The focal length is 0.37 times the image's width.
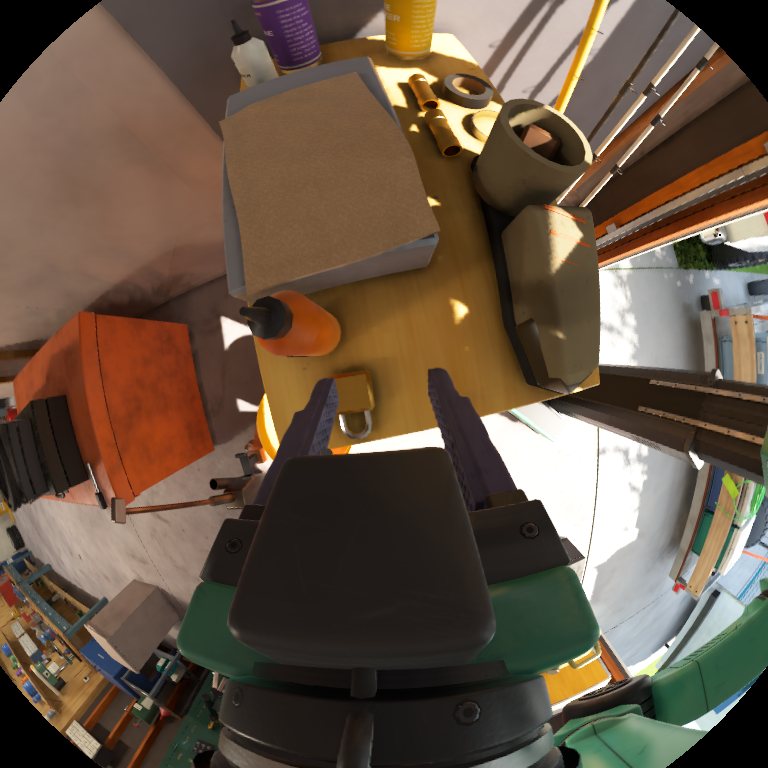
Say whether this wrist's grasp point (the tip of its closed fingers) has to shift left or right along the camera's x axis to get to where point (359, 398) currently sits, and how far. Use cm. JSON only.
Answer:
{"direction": "left", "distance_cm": 2.1}

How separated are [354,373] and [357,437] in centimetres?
5.9

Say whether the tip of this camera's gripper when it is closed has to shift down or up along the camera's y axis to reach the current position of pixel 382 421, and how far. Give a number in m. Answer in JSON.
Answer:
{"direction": "down", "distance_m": 0.034}

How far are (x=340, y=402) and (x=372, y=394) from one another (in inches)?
1.16

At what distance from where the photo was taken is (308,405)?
13.6 cm

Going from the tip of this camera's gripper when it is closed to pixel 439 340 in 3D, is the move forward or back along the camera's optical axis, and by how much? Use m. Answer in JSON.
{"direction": "forward", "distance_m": 0.093}

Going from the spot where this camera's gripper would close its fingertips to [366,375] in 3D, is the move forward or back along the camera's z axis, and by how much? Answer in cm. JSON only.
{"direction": "forward", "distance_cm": 8.2}

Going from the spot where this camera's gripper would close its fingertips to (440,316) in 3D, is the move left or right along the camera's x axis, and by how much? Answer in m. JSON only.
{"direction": "right", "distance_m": 0.054}

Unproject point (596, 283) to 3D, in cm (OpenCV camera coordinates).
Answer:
(17.6, -8.3, 18.2)

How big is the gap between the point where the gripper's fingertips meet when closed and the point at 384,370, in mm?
98

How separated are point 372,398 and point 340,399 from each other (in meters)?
0.029

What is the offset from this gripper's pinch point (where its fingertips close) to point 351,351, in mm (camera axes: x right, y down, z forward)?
(-29, -31, 96)

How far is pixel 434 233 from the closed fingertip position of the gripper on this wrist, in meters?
0.120

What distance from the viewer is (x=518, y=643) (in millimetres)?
30

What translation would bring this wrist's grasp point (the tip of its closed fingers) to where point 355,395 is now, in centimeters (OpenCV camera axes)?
(-2.4, 0.9, 8.4)

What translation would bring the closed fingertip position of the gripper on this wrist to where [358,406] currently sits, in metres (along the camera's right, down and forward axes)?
(-0.022, 0.019, 0.085)

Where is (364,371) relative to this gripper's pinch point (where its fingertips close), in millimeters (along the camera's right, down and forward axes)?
(-16, -12, 84)

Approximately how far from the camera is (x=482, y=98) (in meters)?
0.211

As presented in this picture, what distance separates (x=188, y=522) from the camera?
4.266 ft

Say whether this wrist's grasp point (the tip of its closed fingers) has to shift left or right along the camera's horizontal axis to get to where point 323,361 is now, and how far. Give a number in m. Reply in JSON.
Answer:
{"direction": "left", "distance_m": 0.056}
